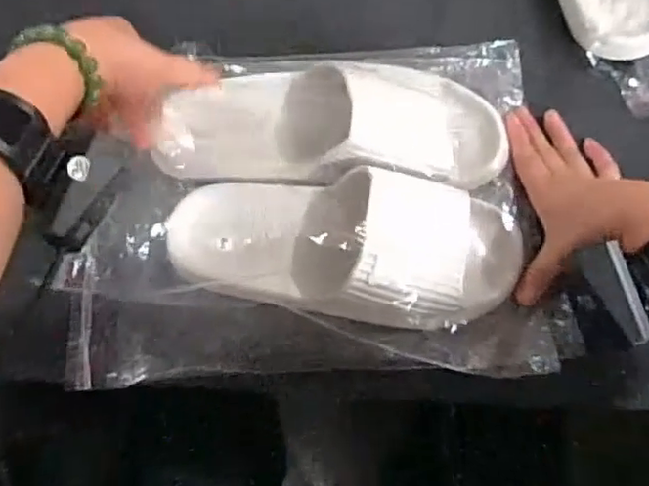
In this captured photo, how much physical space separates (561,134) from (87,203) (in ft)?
1.273

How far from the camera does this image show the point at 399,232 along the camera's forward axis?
437 mm

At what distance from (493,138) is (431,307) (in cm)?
16.5

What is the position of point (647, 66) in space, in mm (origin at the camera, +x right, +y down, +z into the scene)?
(286, -156, 542)

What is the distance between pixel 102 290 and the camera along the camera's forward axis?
0.482 metres

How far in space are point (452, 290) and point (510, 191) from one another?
106 millimetres

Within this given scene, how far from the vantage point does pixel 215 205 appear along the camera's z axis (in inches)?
19.23

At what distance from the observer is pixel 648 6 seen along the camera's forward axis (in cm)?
54.5

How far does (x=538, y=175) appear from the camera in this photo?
0.496m

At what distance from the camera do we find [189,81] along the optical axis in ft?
1.417

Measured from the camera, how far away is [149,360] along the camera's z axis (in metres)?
0.469

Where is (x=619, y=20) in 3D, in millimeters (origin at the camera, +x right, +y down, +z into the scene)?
(262, -198, 544)

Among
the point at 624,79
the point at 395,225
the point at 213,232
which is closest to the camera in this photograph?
the point at 395,225

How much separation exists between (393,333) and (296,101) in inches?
8.05

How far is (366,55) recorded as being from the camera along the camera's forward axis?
559 mm

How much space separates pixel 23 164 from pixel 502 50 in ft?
1.377

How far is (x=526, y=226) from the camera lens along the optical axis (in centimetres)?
49.0

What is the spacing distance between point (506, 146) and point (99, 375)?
369 millimetres

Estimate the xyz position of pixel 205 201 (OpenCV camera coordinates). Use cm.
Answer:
(-9.4, -3.3, 48.8)

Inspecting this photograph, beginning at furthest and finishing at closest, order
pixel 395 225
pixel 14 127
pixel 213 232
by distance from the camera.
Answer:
pixel 213 232, pixel 395 225, pixel 14 127

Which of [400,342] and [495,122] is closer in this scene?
[400,342]

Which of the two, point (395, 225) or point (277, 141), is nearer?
point (395, 225)
